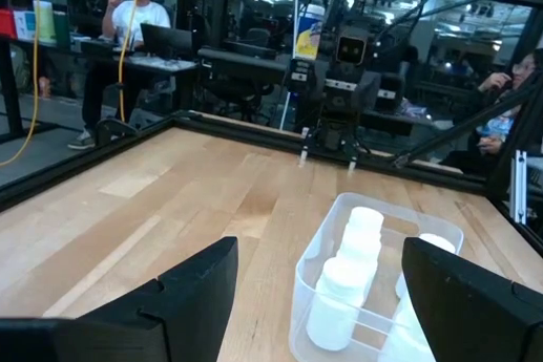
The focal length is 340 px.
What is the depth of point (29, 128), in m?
2.996
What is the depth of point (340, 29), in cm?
54.7
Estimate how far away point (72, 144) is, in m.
2.875
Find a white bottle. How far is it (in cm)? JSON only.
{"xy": [339, 286], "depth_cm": 26.8}
